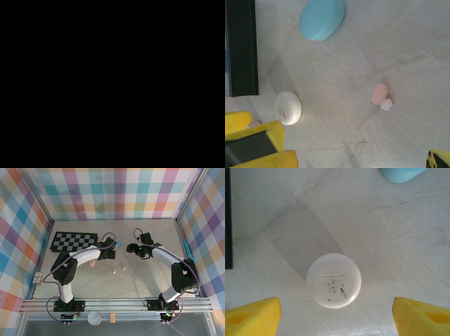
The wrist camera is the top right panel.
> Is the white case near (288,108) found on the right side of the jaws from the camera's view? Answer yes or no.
No
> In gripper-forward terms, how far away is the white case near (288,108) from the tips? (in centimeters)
The white case near (288,108) is 13.9 cm ahead.
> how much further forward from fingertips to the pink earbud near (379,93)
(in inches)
It's 3.4 in.
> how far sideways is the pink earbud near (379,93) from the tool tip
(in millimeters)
It's 19 mm to the right.
